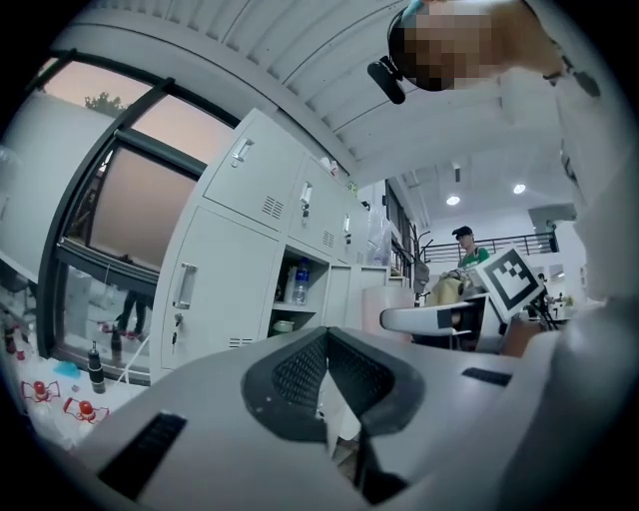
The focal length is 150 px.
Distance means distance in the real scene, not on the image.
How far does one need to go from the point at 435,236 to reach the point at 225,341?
7.422 meters

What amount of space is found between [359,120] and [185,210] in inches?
68.81

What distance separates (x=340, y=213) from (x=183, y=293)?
72.4cm

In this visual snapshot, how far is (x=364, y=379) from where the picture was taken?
0.064 metres

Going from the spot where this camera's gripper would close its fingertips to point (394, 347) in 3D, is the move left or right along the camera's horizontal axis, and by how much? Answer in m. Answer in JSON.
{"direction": "right", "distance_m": 0.032}

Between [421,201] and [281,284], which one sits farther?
[421,201]

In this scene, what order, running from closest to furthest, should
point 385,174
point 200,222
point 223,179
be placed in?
point 200,222, point 223,179, point 385,174

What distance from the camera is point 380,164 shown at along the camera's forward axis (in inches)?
61.10

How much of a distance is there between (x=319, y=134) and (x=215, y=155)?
1397 mm

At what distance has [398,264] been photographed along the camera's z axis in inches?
154.20

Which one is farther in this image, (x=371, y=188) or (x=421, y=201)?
(x=421, y=201)

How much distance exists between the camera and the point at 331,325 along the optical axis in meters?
0.594

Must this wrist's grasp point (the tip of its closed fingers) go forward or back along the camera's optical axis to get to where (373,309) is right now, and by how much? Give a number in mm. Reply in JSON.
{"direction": "forward", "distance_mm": 74}

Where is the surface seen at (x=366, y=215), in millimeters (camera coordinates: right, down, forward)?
(319, -276, 997)

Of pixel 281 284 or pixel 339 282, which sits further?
pixel 281 284

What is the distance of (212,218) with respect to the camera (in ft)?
1.121

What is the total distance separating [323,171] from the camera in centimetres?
69.7

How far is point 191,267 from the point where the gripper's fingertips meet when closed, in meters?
0.371

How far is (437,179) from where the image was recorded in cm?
384.6

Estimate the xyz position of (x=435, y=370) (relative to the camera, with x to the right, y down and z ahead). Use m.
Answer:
(0.045, 0.046, 0.042)

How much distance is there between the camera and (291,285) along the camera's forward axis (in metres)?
0.754

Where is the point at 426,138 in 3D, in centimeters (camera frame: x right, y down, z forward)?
(108.6, -119.9, 111.9)

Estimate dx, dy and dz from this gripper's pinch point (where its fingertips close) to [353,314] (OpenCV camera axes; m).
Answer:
(0.124, 0.186, 0.460)

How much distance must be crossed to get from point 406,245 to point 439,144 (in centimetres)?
457.4

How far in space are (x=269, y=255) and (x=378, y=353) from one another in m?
0.444

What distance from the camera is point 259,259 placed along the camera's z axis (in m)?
0.435

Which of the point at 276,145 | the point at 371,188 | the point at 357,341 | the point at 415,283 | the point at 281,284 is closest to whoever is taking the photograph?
the point at 357,341
